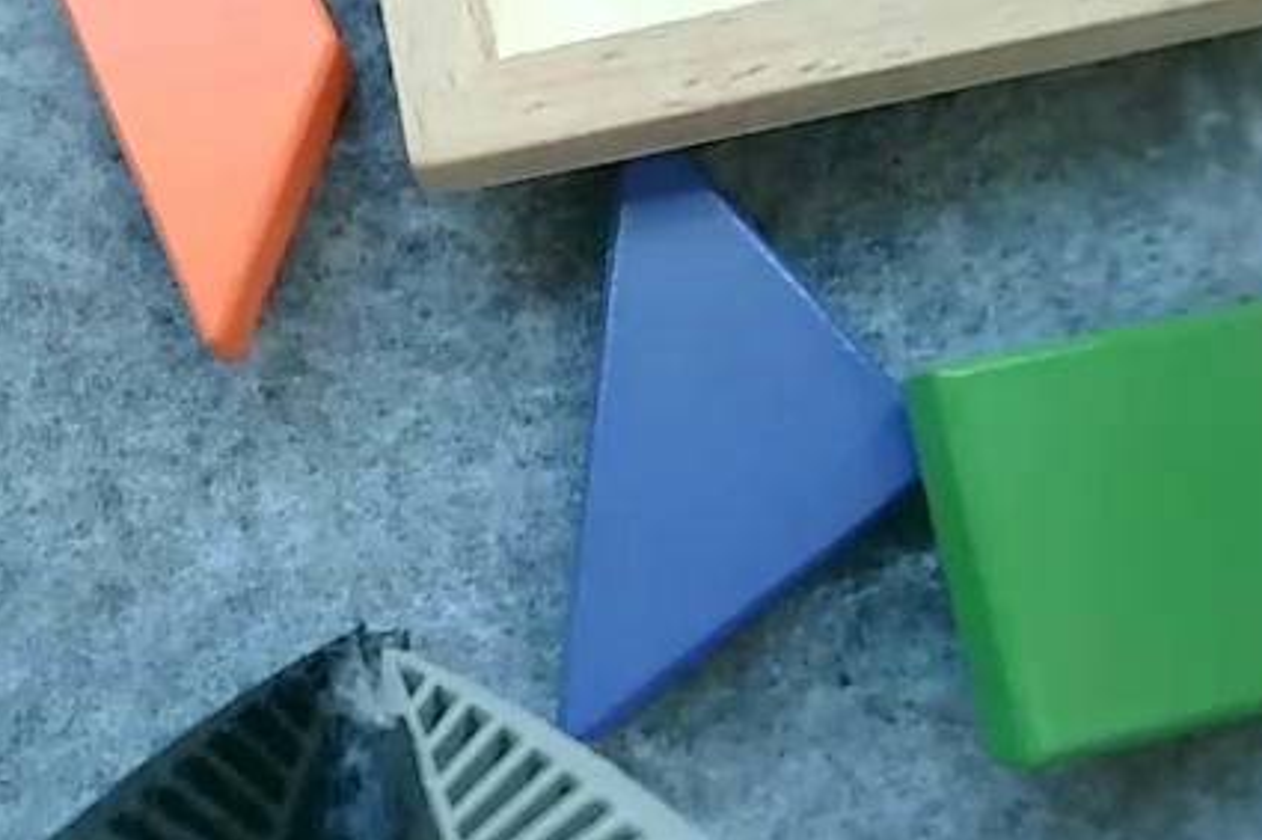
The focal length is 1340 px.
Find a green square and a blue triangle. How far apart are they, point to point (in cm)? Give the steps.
Green square: at (1135, 488), depth ≈ 11.3 cm
Blue triangle: at (752, 440), depth ≈ 12.5 cm
Gap in the image plane ≈ 3.0 cm
Depth gap = 12.5 - 11.3 = 1.2 cm
Straight-line distance = √(gap in the image plane² + depth gap²) = √(3.0² + 1.2²) = 3.2 cm
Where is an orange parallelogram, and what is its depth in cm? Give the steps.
Position in the image: (197, 13)
Edge pixels: (99, 93), (321, 1)
Apparent size = √((321 - 99)² + (93 - 1)²) = 240 px
Physical size ≈ 2.6 cm
Distance from the camera = focal length · physical size / apparent size = 1340 · 2.6 / 240 = 14.5 cm
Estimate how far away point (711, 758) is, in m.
0.132
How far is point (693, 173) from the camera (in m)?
0.129
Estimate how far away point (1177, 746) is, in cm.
12.4
